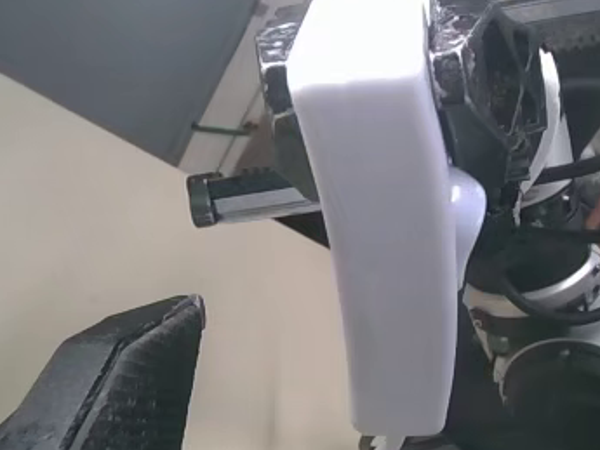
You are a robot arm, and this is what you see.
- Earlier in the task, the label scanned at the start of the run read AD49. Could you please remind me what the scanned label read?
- The scanned label read AD49.
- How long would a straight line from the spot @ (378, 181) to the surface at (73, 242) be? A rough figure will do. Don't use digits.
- forty centimetres
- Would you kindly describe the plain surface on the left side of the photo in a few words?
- A smooth, cream-coloured surface
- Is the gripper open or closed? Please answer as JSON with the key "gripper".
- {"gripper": "open"}
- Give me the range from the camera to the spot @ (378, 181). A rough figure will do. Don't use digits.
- seven centimetres
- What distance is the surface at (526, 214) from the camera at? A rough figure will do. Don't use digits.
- twenty-eight centimetres
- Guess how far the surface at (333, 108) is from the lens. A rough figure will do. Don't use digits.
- seven centimetres
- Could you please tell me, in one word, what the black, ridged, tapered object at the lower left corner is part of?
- Gripper
